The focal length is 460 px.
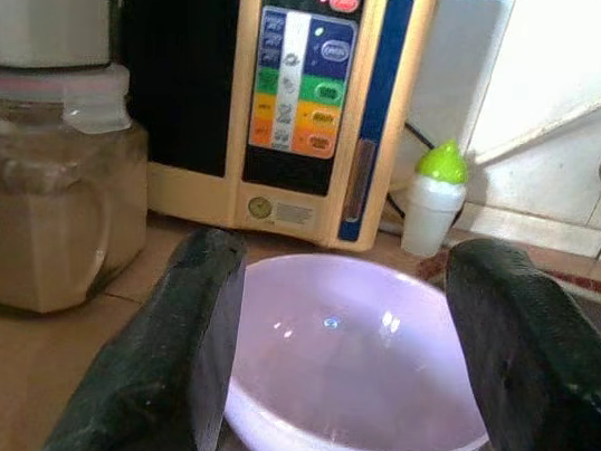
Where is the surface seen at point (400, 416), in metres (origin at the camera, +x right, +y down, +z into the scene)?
(0.053, 0.101, 0.232)

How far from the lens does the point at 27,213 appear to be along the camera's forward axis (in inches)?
9.64

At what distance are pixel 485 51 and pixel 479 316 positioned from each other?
18.08 inches

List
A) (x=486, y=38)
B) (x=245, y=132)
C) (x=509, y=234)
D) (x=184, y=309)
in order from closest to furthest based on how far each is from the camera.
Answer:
(x=184, y=309) → (x=245, y=132) → (x=486, y=38) → (x=509, y=234)

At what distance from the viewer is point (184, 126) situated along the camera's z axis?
36.0 centimetres

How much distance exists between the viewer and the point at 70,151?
24.6 cm

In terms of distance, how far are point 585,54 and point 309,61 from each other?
0.317 meters

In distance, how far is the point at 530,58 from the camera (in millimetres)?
461

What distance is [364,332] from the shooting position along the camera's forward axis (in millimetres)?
269

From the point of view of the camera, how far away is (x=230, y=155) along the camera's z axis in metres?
0.365

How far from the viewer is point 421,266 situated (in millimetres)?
433

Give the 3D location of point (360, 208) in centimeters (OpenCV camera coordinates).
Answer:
(5.0, -1.4, 37.2)

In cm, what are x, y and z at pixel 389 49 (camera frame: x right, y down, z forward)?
(6.4, -12.6, 32.2)

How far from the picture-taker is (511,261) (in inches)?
3.30

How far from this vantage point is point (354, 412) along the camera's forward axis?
23.6cm

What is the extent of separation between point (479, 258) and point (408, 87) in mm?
272

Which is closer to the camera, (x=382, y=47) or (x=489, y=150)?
(x=382, y=47)

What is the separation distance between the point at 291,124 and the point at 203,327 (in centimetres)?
29.9

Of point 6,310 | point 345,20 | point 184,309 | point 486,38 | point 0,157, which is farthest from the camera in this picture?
point 486,38

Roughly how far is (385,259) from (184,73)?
0.797 feet

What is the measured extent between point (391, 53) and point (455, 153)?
13.5 cm

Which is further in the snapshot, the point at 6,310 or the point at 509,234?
the point at 509,234

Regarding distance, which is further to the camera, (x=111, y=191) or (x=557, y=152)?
(x=557, y=152)
